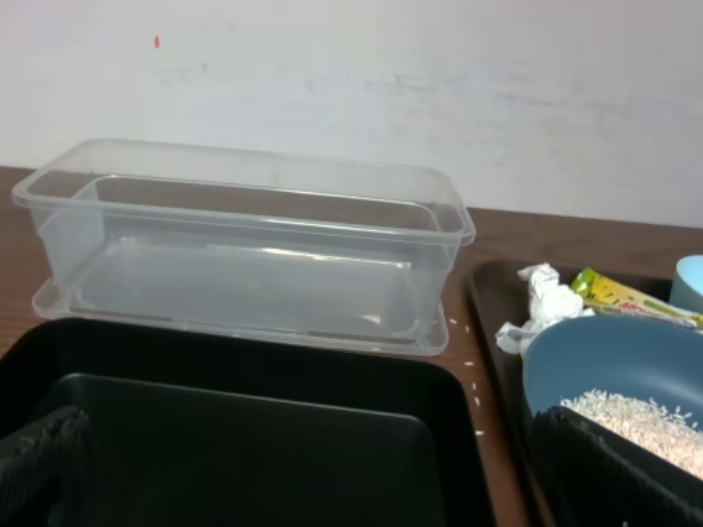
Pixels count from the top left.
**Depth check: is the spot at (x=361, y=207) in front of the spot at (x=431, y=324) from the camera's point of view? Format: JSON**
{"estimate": false}

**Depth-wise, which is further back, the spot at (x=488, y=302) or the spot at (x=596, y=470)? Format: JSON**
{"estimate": "spot at (x=488, y=302)"}

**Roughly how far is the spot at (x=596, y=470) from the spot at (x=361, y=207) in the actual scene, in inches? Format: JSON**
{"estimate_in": 15.1}

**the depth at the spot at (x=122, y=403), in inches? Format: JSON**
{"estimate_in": 11.4}

